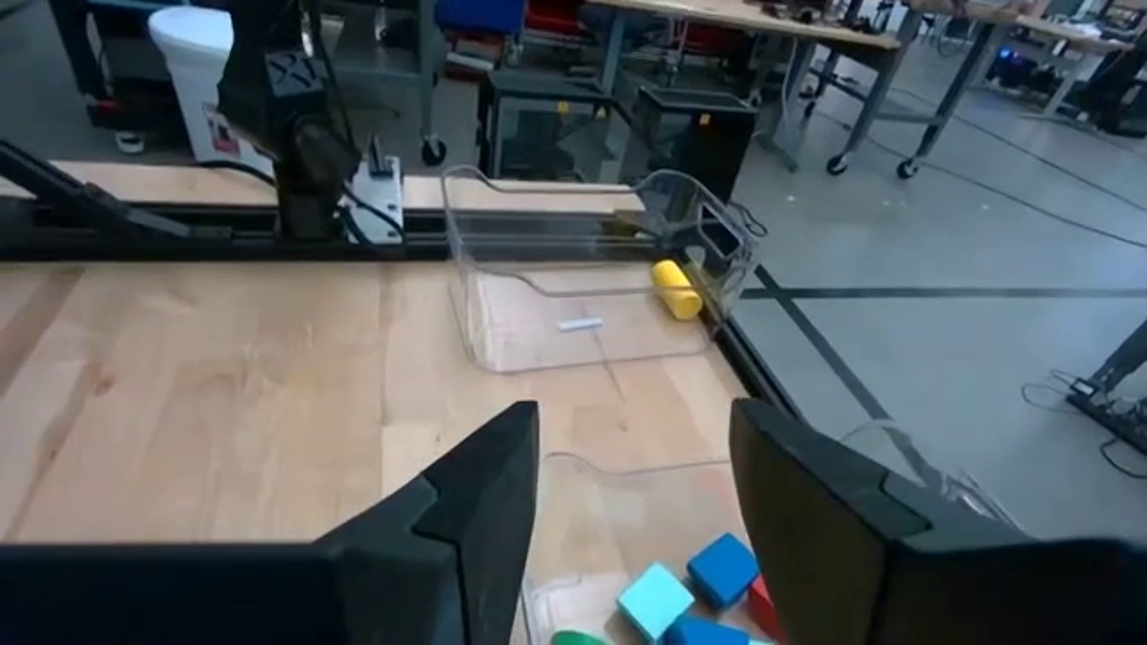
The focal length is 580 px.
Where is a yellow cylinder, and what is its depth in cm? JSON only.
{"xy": [674, 287], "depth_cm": 55.4}
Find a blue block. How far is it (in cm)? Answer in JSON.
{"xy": [723, 567], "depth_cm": 34.0}
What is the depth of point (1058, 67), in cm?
462.1
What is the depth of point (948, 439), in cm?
181.8
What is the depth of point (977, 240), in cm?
310.0
